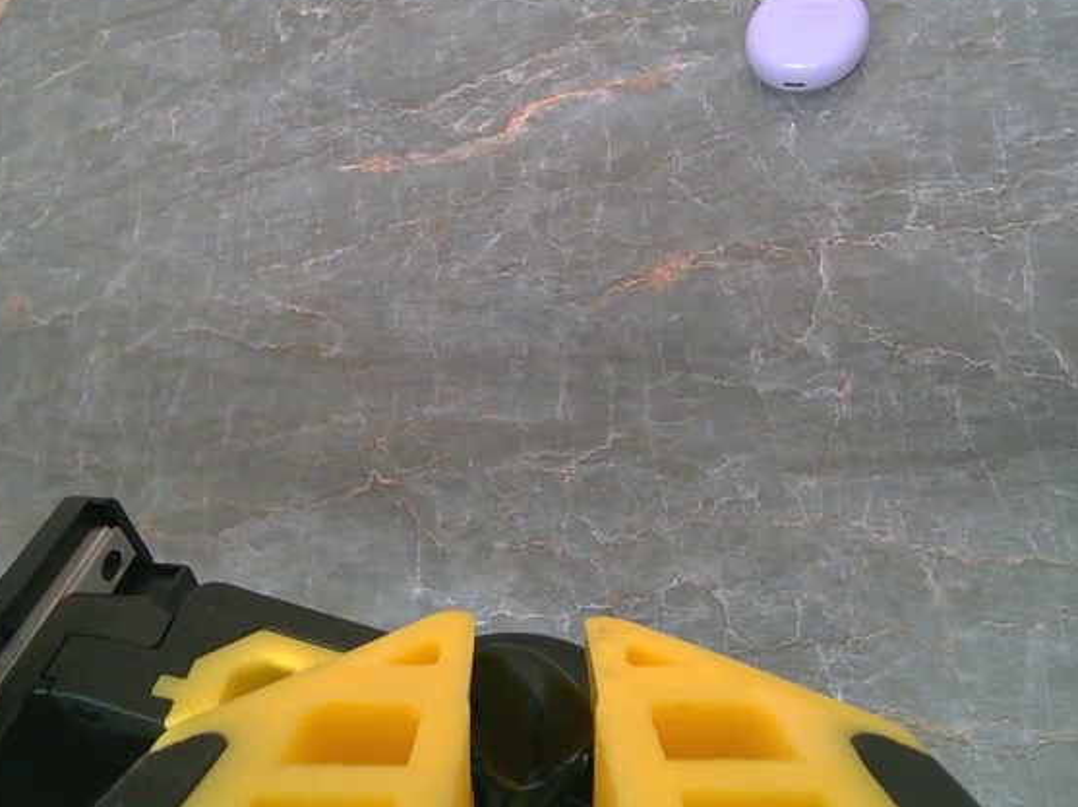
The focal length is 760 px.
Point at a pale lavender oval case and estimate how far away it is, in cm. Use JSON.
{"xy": [809, 33], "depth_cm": 30.8}
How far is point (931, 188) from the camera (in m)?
0.29
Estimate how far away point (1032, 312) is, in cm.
26.6
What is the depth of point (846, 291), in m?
0.29
